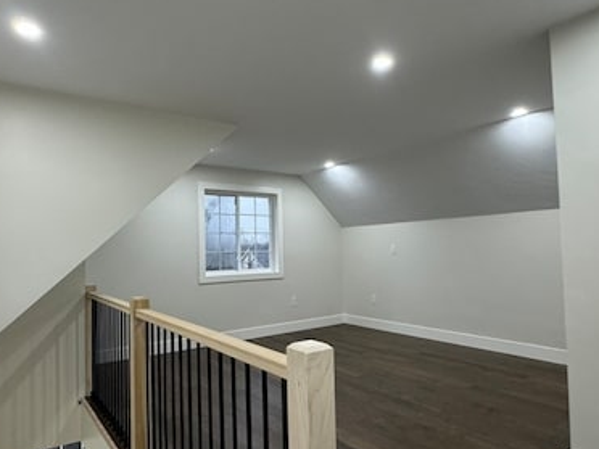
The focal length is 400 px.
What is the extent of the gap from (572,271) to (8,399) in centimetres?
389

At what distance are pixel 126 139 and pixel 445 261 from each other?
3.85 metres

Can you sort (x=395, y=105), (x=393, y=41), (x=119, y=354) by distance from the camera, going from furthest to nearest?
(x=395, y=105) > (x=119, y=354) > (x=393, y=41)

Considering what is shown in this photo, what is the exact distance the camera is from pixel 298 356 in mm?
1008

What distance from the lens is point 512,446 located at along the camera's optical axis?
92.5 inches

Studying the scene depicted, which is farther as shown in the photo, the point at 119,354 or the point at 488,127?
the point at 488,127

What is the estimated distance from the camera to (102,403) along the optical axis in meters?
3.04

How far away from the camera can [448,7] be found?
1.96 m

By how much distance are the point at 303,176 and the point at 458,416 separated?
3.87m

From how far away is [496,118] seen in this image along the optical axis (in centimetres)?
354

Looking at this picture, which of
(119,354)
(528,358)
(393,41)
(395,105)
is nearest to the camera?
(393,41)

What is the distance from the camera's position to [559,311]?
3990mm

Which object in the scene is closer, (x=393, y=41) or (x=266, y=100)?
(x=393, y=41)

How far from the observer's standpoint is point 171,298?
4.70 metres

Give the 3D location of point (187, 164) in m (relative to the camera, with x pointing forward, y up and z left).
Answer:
(3.33, 0.49, 0.94)

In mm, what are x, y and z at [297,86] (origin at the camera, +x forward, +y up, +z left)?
(2822, 953, 27)

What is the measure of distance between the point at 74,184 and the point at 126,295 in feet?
6.39

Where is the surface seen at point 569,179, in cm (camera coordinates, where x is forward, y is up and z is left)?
(203, 22, -131)

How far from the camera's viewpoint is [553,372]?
375 cm

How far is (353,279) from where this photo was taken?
20.2ft

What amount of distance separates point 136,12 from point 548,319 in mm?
4369

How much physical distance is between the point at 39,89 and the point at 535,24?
3004mm

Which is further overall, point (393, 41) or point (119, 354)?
point (119, 354)
